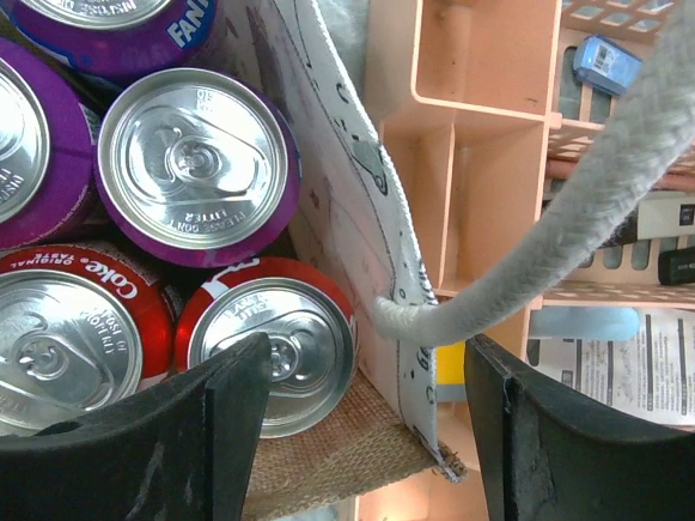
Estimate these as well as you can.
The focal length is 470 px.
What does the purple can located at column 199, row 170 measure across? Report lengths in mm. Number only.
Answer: 59
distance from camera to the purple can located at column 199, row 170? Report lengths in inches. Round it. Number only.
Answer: 6
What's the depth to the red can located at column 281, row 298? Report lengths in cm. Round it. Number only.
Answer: 15
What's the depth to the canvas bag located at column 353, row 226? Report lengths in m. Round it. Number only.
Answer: 0.15
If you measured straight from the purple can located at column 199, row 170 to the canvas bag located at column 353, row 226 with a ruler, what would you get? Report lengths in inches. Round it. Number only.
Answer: 2
